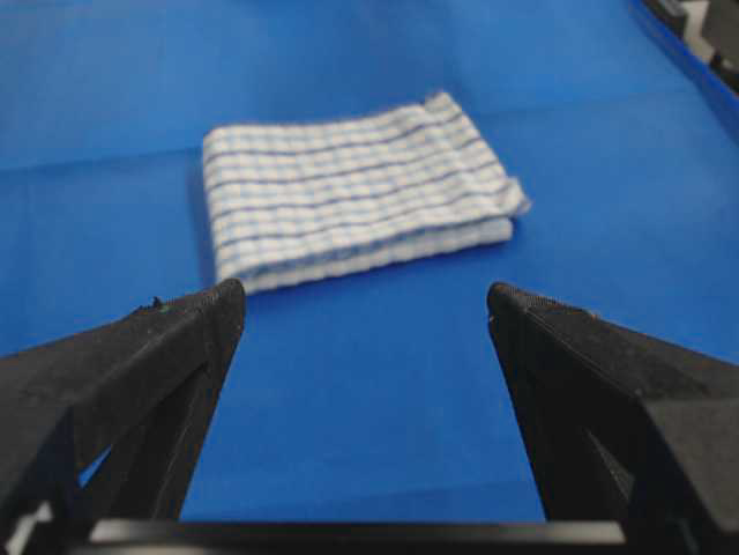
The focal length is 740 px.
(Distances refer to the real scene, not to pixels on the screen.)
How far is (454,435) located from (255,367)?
0.11 meters

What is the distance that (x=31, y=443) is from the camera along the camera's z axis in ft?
0.29

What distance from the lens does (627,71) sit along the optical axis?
55.6 cm

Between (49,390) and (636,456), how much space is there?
0.249 ft

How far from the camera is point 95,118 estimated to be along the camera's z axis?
0.55m

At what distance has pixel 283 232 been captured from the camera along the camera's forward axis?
1.403 ft

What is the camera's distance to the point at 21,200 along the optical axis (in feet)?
1.58

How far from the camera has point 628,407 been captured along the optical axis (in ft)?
0.30

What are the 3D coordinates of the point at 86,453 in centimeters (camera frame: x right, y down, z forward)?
(-3.5, 2.3, 9.4)

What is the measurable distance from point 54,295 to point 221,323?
30.6 centimetres

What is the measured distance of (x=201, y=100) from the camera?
1.853 feet

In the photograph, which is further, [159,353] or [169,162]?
[169,162]

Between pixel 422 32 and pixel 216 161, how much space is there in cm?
24.9

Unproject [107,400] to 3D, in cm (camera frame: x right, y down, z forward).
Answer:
(-3.4, 1.7, 10.0)

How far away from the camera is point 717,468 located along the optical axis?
87 millimetres

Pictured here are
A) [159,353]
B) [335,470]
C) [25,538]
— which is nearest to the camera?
[25,538]

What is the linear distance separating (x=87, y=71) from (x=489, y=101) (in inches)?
13.00

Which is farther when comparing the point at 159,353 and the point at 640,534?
the point at 159,353

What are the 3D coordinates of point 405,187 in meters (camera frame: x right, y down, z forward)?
(0.031, -0.053, 0.459)

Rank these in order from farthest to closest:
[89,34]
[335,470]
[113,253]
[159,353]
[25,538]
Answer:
[89,34]
[113,253]
[335,470]
[159,353]
[25,538]

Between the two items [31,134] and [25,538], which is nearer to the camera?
[25,538]

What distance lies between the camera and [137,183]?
491 mm

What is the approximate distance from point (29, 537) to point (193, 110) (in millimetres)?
502
